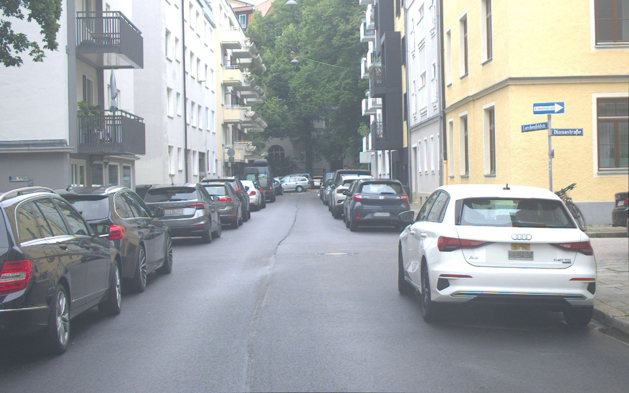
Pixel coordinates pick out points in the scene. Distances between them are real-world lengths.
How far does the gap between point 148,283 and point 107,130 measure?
62.9 feet

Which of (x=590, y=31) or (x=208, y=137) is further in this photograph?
(x=208, y=137)

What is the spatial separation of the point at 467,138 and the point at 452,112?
152 inches

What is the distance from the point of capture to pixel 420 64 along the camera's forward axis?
54661 mm

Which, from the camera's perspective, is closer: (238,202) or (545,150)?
(545,150)

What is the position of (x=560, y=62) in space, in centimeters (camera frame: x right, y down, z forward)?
(651, -339, 2945)

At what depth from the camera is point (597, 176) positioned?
2951cm

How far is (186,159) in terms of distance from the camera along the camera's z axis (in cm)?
5729

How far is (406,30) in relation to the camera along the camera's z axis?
193 feet

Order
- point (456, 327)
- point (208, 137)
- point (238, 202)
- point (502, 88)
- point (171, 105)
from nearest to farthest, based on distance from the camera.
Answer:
point (456, 327) < point (502, 88) < point (238, 202) < point (171, 105) < point (208, 137)

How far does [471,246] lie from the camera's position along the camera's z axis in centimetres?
1105

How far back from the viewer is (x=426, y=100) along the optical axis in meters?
52.1

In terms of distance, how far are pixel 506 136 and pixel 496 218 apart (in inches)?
822

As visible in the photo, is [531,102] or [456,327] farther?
[531,102]

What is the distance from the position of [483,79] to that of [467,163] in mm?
4478

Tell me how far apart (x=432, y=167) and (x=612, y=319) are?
38583 mm

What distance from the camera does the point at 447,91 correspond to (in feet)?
146

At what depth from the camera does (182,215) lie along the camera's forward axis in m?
26.2

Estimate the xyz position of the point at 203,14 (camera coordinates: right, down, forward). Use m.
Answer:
(-6.43, -10.39, 66.00)

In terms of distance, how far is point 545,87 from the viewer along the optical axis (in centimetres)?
2946

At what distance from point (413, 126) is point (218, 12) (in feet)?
73.6

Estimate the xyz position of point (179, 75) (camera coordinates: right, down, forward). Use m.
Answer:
(-6.51, -5.68, 54.99)

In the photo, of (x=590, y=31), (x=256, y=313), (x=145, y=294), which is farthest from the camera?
(x=590, y=31)
